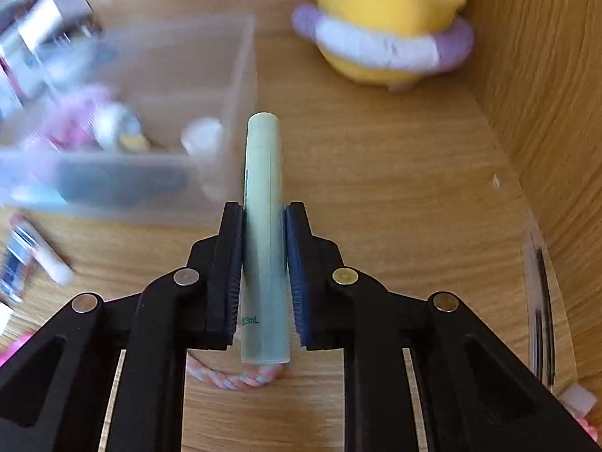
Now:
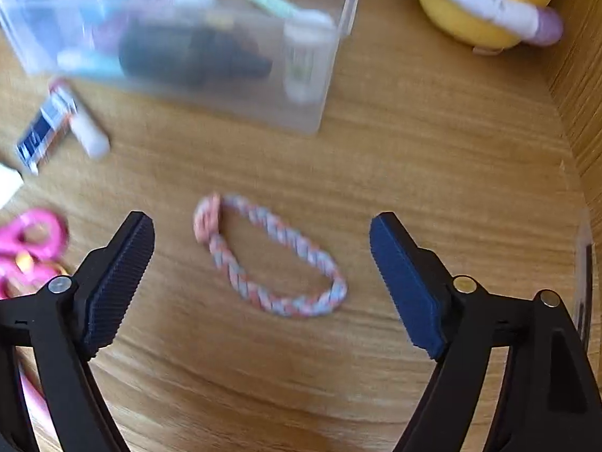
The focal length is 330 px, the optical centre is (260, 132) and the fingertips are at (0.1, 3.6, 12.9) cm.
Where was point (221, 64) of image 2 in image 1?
[143, 187]
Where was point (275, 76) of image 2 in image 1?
[192, 185]
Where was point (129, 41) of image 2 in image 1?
[64, 179]
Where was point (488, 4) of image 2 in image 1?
[380, 53]
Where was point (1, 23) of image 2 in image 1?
out of view
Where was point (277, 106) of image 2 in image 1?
[201, 209]
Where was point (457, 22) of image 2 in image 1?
[360, 72]
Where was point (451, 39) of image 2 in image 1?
[362, 85]
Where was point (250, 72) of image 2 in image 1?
[169, 188]
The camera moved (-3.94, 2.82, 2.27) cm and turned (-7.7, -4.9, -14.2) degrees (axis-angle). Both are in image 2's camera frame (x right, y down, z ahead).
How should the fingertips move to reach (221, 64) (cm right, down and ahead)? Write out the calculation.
Match in image 1: (143, 187)
Lens distortion: too large to triangulate
Depth ≈ 16.7 cm
Right of the camera = (x - centre x) × depth / focal length = (221 - 260) × 16.7 / 330 = -2.0 cm
Down from the camera = (y - centre y) × depth / focal length = (64 - 132) × 16.7 / 330 = -3.4 cm
From the fingertips = (right, down, depth) - fingertips = (-2.0, -3.4, 16.7) - (0.1, 3.6, 12.9) = (-2.1, -7.0, 3.8) cm
Between the fingers? no
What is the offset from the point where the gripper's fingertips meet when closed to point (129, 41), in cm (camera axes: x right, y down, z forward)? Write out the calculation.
Match in image 1: (64, 179)
Lens distortion: too large to triangulate
Depth ≈ 17.5 cm
Right of the camera ≈ -7.6 cm
Down from the camera ≈ -5.3 cm
From the fingertips = (right, down, depth) - fingertips = (-7.6, -5.3, 17.5) - (0.1, 3.6, 12.9) = (-7.7, -8.9, 4.6) cm
Between the fingers? no
